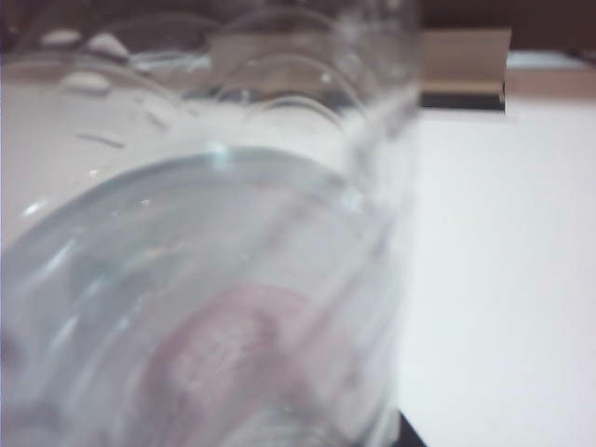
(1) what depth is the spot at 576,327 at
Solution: Roughly 7.8 inches from the viewpoint.
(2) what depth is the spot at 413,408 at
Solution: Roughly 6.9 inches from the viewpoint.
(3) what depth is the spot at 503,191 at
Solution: Roughly 11.5 inches from the viewpoint.
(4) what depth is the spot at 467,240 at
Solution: Roughly 10.0 inches from the viewpoint.
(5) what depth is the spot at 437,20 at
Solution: Roughly 18.2 inches from the viewpoint.
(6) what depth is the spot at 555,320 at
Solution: Roughly 7.9 inches from the viewpoint.
